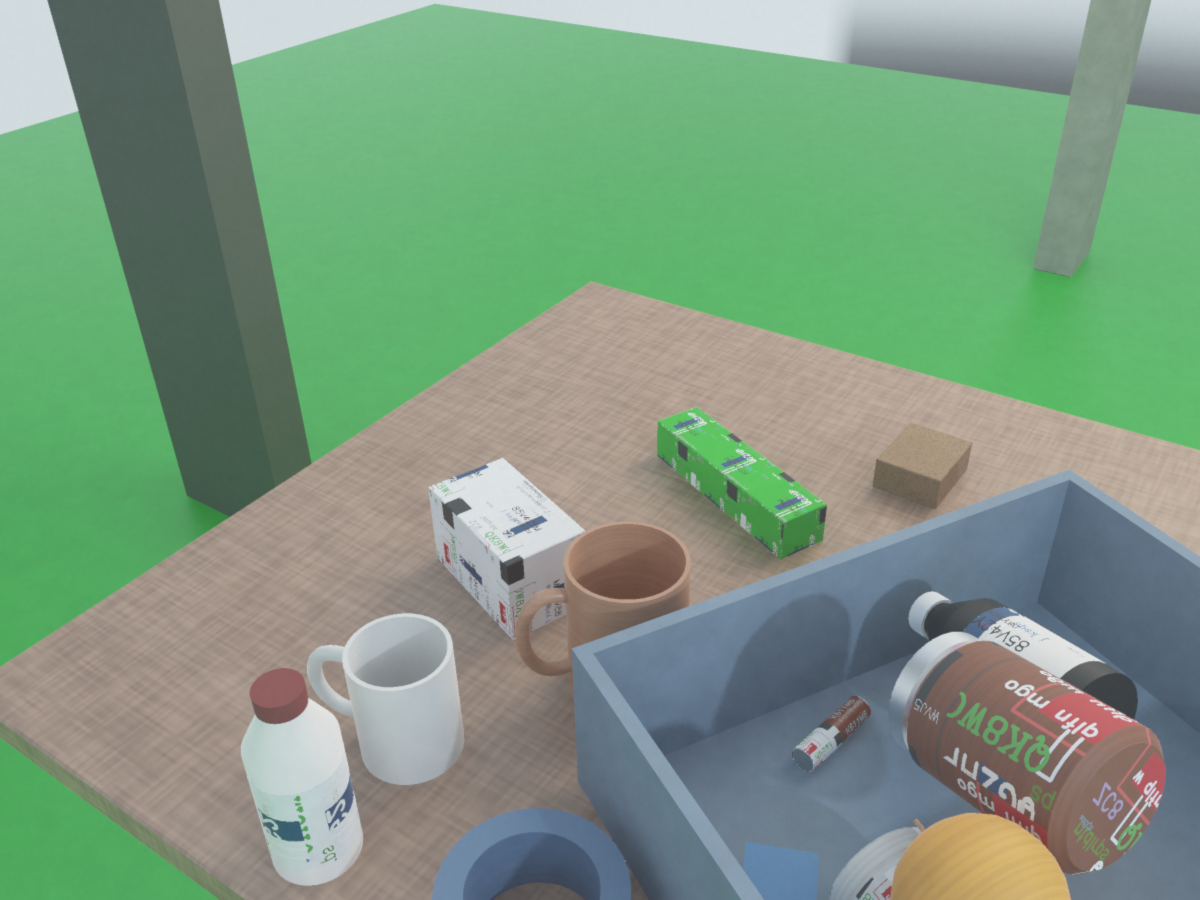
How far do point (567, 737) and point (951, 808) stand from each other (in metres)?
0.25

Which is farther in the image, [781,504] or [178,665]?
[781,504]

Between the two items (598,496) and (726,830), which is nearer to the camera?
(726,830)

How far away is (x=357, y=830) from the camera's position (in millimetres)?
683

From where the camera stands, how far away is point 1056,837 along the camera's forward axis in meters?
0.52

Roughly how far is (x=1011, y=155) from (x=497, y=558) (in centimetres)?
373.9

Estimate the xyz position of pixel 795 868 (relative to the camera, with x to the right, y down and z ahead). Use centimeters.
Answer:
(11.0, 23.5, 62.5)

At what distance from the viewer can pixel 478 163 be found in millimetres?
4053

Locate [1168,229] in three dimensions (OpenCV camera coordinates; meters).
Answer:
(1.758, -0.682, 3.440)

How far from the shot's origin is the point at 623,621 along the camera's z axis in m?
0.72

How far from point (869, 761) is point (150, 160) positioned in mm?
1612

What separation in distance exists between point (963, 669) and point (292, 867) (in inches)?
15.97

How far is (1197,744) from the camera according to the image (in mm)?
745

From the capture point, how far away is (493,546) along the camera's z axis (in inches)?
32.33

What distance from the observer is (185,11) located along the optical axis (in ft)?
5.50

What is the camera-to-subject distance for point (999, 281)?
3161mm

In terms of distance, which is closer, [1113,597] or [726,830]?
[726,830]
